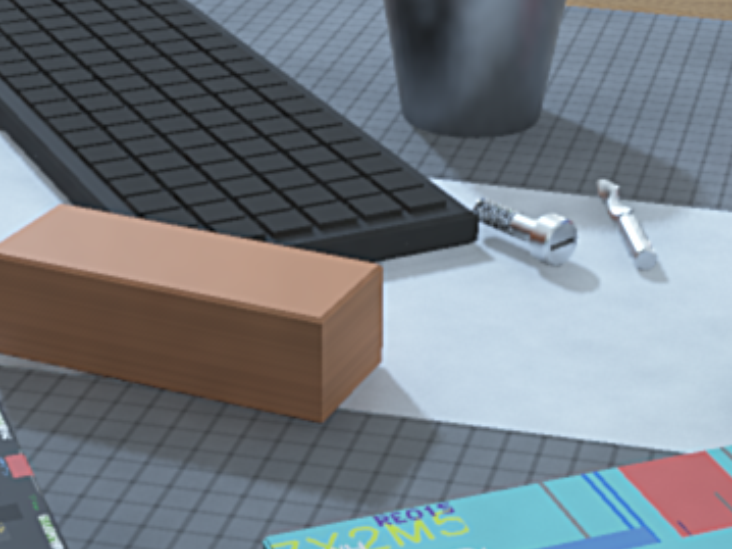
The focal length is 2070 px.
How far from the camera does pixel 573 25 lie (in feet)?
3.516

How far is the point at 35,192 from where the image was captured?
2.813 feet

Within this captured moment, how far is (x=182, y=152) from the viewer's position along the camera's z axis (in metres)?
0.859

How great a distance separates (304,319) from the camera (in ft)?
2.184

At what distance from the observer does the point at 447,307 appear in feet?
2.496

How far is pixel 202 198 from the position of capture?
31.84 inches

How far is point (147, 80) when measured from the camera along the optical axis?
0.938 meters

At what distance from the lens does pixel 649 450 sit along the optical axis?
2.183 ft
